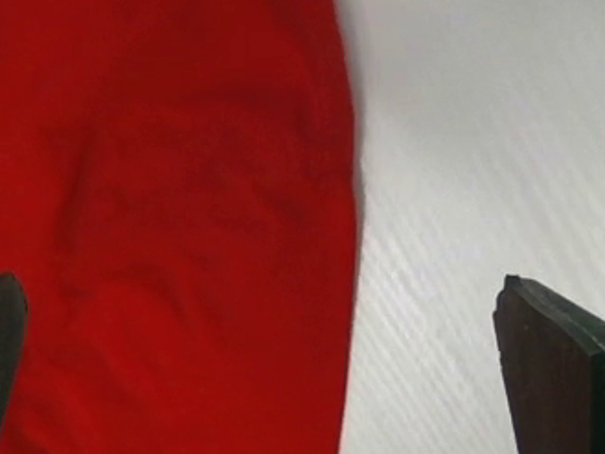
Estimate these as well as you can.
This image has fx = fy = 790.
The spot at pixel (357, 39) is how far from the camera? Answer in a sentence.
Answer:
I'd estimate 0.233 m.
What's the camera's distance to the spot at pixel (423, 283)? Answer in a sentence.
Answer:
I'd say 0.247 m.
What is the distance between the camera and the spot at pixel (181, 274)? Tell me briefly.
Answer:
0.273 m or so.
Checking: how far is the spot at pixel (102, 94) from my camera right now? Tell me briefly.
Answer:
Estimated at 0.261 m.
Looking at this photo, what's the depth of the spot at pixel (412, 179)? Tell me briefly.
Answer:
Close to 0.239 m.
I want to know how far the spot at pixel (30, 408) is from the camera. Tell me briefly.
Answer:
Looks like 0.311 m.
